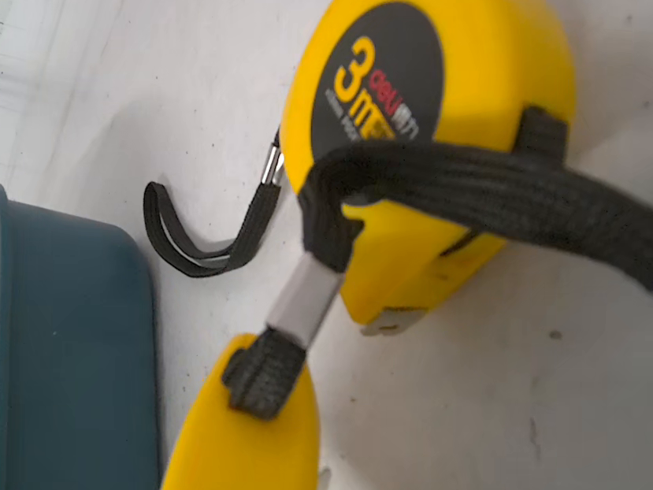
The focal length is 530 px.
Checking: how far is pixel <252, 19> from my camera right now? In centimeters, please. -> 18 cm
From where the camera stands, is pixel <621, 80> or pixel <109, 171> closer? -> Pixel <621, 80>
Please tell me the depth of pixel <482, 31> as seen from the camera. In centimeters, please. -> 9 cm
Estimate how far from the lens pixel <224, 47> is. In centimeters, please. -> 20 cm
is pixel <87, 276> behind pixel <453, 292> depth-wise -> Yes
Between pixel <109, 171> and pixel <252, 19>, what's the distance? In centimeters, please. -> 14 cm
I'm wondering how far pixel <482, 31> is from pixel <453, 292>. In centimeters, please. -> 5 cm
